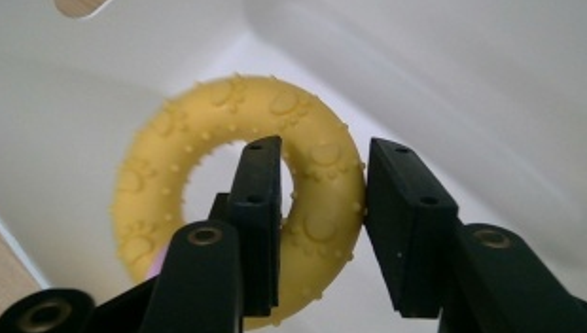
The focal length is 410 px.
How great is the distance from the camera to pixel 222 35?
0.259 m

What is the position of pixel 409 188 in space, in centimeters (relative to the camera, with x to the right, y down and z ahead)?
(2.3, 0.4, 8.1)

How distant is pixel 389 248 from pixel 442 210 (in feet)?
0.055

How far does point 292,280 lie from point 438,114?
17.5 centimetres

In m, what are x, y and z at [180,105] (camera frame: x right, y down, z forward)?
(-0.031, -0.017, 0.114)

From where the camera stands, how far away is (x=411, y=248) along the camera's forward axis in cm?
7.7

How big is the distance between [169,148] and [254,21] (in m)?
0.177

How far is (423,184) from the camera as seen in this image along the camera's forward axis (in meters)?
0.082

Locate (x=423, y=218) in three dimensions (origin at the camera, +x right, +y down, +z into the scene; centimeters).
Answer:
(2.3, 0.9, 7.5)

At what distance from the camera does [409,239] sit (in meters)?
0.076

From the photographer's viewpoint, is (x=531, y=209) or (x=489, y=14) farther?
(x=531, y=209)

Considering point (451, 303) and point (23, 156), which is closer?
point (451, 303)

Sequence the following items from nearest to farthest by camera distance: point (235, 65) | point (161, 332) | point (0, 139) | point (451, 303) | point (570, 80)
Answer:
point (161, 332) < point (451, 303) < point (0, 139) < point (570, 80) < point (235, 65)

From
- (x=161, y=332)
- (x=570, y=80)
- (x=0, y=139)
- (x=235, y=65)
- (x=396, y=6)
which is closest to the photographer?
(x=161, y=332)

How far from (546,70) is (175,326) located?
190 millimetres

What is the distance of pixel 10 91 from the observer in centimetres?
15.8

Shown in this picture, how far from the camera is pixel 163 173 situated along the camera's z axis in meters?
0.109

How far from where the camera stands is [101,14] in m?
0.187

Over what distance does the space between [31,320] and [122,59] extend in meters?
0.181

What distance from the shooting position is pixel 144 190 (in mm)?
107

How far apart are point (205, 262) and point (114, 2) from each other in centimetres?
16.8

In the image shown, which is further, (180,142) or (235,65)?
(235,65)

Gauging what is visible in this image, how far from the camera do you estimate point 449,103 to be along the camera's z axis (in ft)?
0.781
